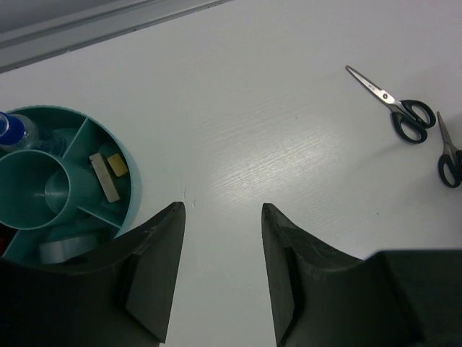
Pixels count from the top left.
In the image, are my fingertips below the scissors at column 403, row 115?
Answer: Yes.
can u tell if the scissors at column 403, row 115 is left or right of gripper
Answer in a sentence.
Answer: Pretty sure it's right.
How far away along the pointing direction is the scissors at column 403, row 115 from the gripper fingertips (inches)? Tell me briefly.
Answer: 9.6 inches in the pointing direction.
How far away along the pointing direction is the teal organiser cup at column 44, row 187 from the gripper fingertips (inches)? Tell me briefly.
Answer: Roughly 3.7 inches ahead of the tips.
